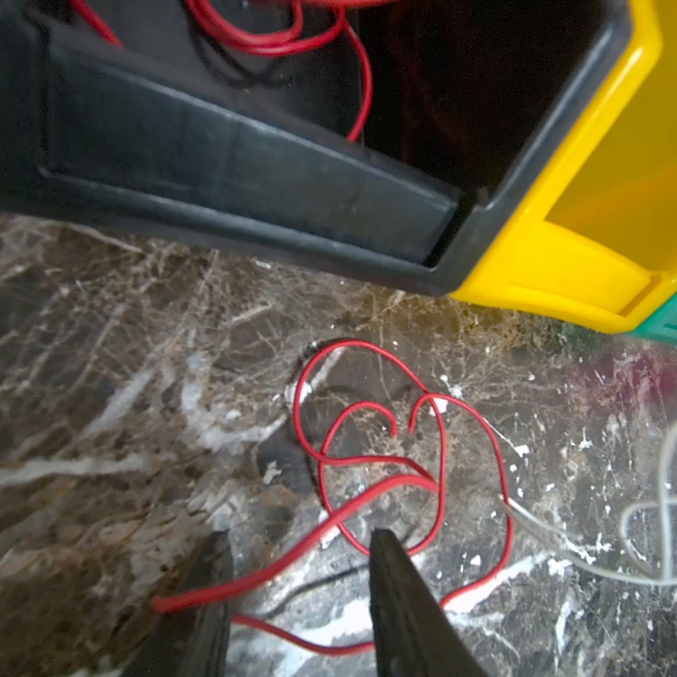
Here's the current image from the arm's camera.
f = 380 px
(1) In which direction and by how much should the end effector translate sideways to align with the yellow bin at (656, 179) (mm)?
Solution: 152 mm to the right.
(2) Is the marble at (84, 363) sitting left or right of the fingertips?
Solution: Left.
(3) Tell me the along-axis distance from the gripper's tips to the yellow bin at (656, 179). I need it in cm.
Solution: 11.0 cm.
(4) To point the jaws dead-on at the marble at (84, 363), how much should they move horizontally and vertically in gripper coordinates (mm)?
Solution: 51 mm to the left; 43 mm up.
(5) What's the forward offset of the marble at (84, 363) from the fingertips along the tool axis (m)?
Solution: 0.015 m.
